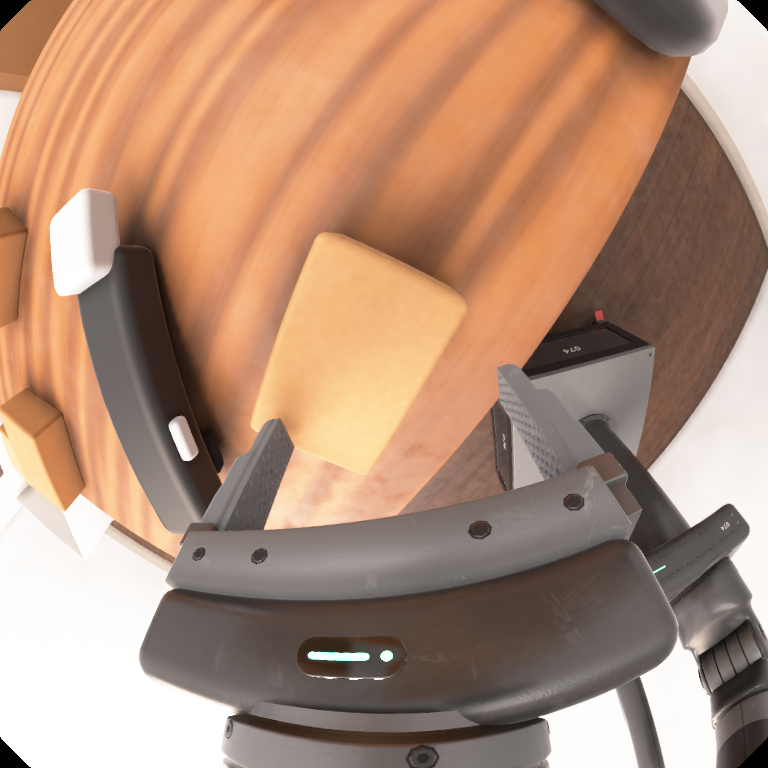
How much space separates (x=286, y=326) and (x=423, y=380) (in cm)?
7.3

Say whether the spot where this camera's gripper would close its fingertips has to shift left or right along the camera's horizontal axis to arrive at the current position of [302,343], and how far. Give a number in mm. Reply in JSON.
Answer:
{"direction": "left", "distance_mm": 42}

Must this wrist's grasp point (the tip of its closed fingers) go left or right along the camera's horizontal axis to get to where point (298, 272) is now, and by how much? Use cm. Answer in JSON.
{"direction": "left", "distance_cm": 5.5}

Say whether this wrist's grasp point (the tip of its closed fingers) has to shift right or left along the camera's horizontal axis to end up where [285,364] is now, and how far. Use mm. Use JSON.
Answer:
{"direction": "left", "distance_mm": 52}

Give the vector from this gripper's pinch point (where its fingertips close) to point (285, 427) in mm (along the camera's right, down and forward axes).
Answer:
(-58, 12, 18)

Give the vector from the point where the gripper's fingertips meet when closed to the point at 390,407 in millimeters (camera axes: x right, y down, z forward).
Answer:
(1, -1, 11)

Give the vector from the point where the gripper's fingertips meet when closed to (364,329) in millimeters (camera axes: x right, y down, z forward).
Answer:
(-11, -39, -8)

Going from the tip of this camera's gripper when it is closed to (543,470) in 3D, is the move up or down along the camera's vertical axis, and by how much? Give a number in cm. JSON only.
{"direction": "down", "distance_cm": 1.8}

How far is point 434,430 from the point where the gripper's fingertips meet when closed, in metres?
0.087

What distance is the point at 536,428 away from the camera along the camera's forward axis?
0.100 metres

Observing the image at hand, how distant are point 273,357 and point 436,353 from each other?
8.2 cm

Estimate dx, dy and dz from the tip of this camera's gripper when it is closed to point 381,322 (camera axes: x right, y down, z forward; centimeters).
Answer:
(-0.3, -4.2, -0.9)

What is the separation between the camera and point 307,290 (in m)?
0.138

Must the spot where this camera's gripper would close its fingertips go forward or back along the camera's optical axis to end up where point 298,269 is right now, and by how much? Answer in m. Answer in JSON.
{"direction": "forward", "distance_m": 0.027}

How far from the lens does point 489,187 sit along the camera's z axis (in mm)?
156

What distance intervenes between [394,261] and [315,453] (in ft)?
0.379

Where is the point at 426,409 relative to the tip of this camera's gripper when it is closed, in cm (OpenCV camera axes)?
(2.8, 0.5, 6.9)

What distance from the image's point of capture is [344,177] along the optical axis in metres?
0.156

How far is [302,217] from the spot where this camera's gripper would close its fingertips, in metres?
0.124

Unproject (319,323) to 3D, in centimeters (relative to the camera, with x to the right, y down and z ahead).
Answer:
(-3.1, -2.9, 14.5)
